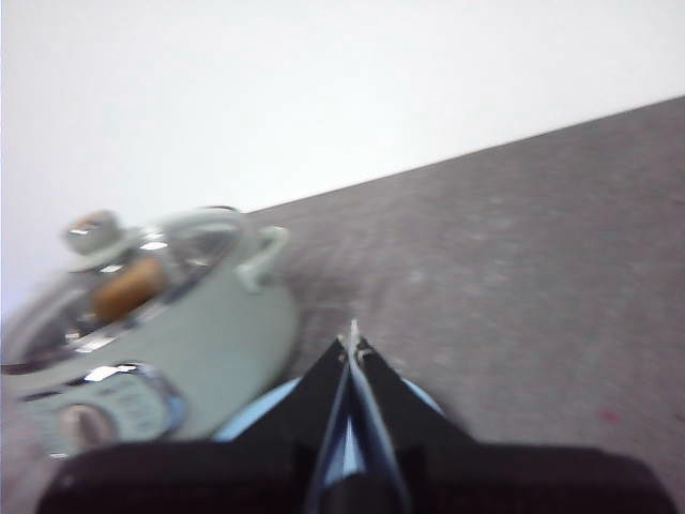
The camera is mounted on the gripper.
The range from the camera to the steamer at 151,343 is 13.5 in.
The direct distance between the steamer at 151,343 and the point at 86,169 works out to 30.5 in.
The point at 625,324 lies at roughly 13.7 in from the camera.
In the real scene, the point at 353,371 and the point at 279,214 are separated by 30.5 in, point to point.
